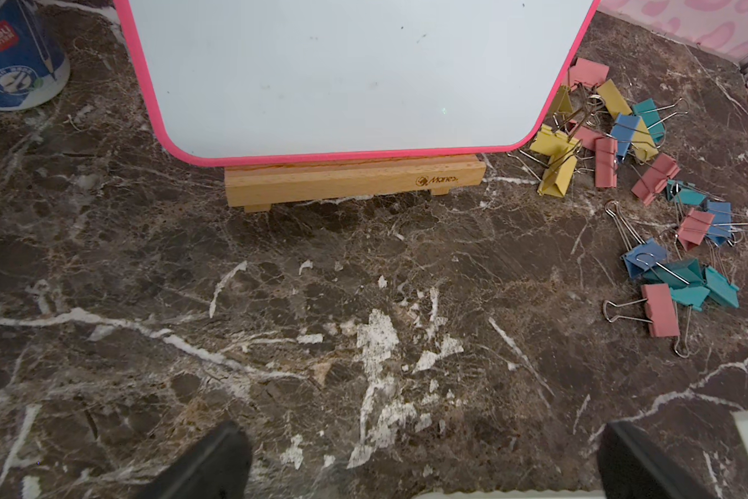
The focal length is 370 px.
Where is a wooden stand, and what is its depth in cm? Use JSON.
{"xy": [260, 187], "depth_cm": 23.5}
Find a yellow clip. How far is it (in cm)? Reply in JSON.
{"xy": [615, 101], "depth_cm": 45.9}
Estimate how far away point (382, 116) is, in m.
0.254
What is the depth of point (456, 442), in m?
0.286
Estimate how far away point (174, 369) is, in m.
0.239
